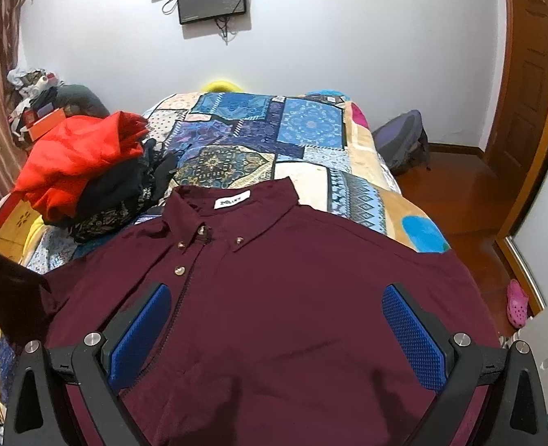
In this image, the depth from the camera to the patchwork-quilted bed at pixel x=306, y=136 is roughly 699 mm.
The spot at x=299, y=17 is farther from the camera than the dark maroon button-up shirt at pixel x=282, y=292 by 857 mm.
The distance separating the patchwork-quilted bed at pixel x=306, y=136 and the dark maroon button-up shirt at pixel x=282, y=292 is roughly 582 mm.
